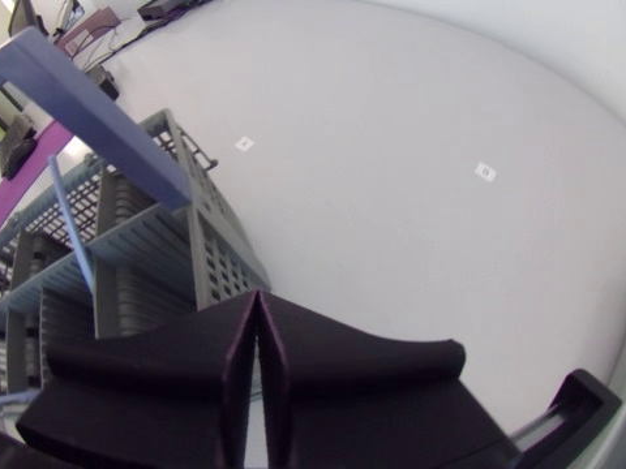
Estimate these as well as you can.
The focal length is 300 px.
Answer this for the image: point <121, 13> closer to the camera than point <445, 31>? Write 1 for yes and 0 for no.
0
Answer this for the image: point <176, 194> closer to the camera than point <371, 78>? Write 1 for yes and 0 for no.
1
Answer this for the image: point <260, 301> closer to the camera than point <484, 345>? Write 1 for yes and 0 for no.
1
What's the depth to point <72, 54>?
1175 mm
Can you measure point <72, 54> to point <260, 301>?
2211 mm
